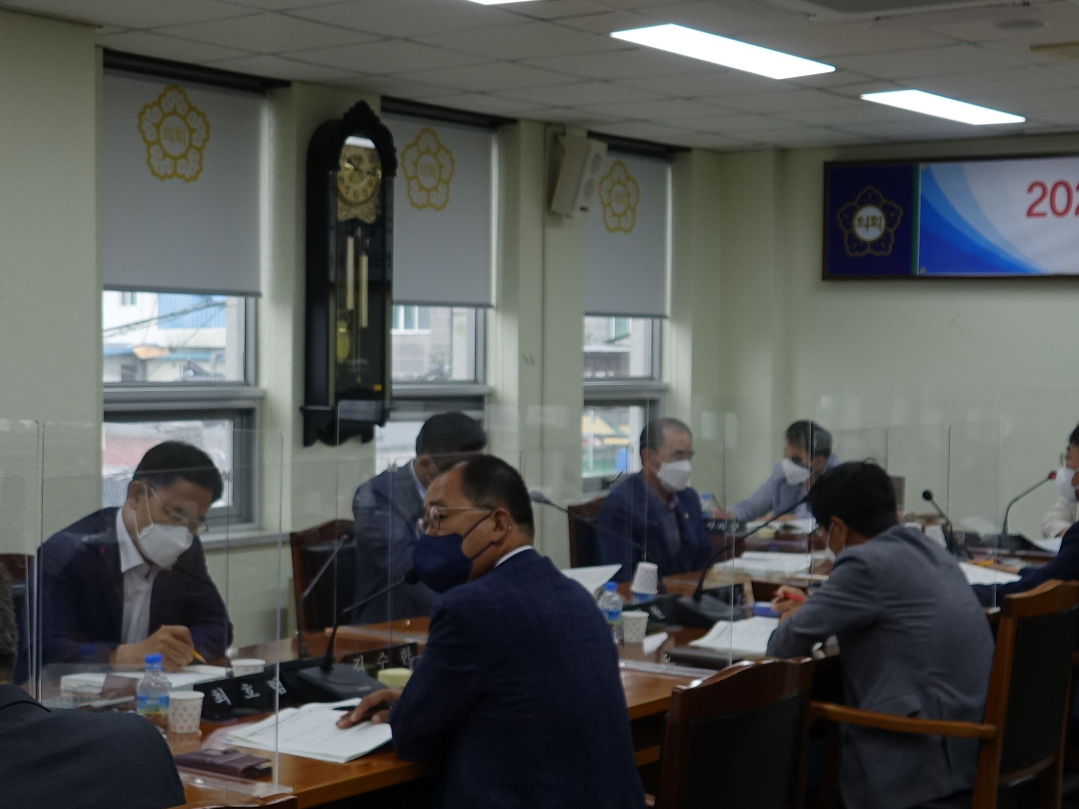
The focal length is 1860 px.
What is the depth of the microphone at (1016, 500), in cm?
585.0
